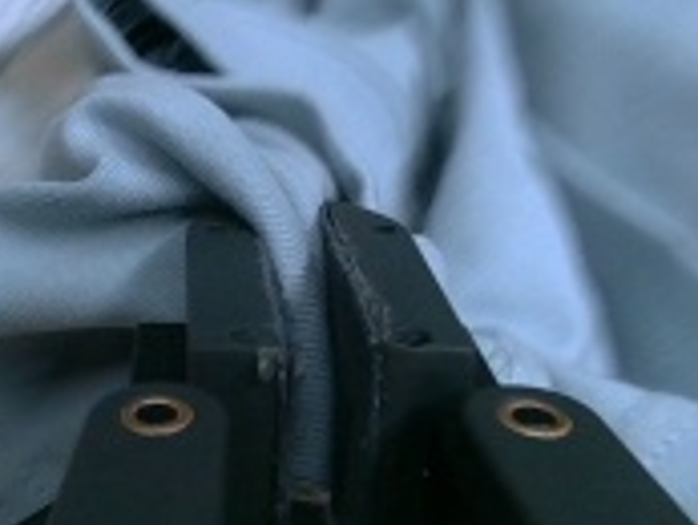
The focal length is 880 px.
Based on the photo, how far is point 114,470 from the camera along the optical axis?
6.2cm

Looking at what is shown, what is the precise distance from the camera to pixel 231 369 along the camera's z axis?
0.074 meters

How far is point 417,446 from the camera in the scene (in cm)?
7.5

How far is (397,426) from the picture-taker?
7.4 centimetres
